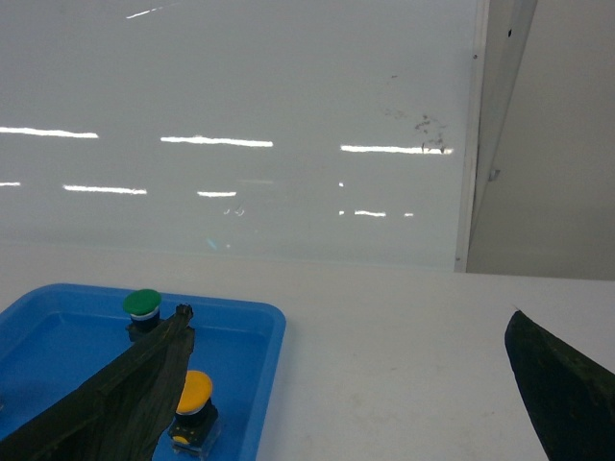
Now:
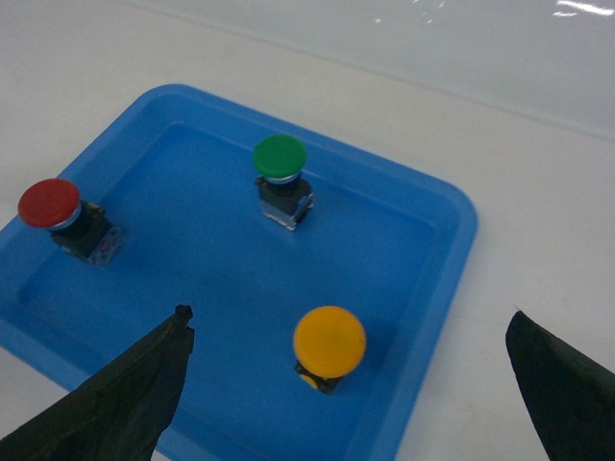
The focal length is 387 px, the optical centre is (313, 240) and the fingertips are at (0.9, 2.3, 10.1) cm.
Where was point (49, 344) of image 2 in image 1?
out of view
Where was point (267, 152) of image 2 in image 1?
[132, 299]
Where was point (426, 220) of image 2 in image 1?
[256, 332]
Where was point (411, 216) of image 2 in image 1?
[245, 332]
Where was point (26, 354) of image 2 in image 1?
out of view
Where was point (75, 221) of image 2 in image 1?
out of view
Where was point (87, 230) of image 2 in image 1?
out of view
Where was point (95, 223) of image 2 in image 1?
out of view
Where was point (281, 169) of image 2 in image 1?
[143, 308]
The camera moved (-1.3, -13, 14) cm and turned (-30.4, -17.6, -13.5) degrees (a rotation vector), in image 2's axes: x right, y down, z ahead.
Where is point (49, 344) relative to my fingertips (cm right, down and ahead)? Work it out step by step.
In image 1: out of view, so can't triangulate
Depth ≈ 27.5 cm
Right of the camera = (x − centre x) × depth / focal length = (49 − 313) × 27.5 / 387 = -18.8 cm
Down from the camera = (y − centre y) × depth / focal length = (344 − 240) × 27.5 / 387 = 7.4 cm
Offset = (right, down, depth) − fingertips = (-18.8, 7.4, 27.5) − (0.9, 2.3, 10.1) = (-19.7, 5.1, 17.4) cm
Between the fingers? no
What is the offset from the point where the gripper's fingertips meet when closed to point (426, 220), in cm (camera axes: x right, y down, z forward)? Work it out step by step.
In image 1: (256, 332)
Lens distortion: small
Without the rotation = (256, 332) rotated by (30.4, 17.6, 13.5) degrees = (383, 120)
Shift in y = 120 − 220 = -100 px
Pixels from centre = 120 − 240 = -120 px
Depth = (focal length × move down − pixels from centre × move ahead) / shift = (387 × (-13) − (-120) × 14) / (-100) = (-5031 − (-1680)) / (-100) = -3351 / (-100) = 33.5 cm
Right of the camera = (x − centre x) × depth / focal length = (426 − 313) × 33.5 / 387 = 9.8 cm
Down from the camera = (y − centre y) × depth / focal length = (220 − 240) × 33.5 / 387 = -1.7 cm
Offset = (right, down, depth) − fingertips = (9.8, -1.7, 33.5) − (0.9, 2.3, 10.1) = (8.9, -4.0, 23.4) cm
Between the fingers? no
